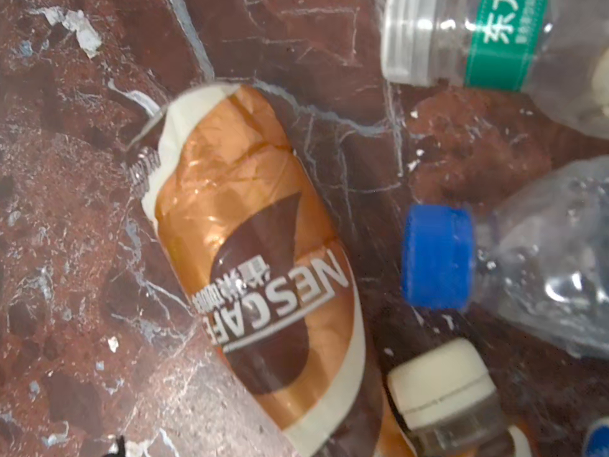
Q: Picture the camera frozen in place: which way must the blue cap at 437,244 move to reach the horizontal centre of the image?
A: left
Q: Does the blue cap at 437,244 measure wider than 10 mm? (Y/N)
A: Y
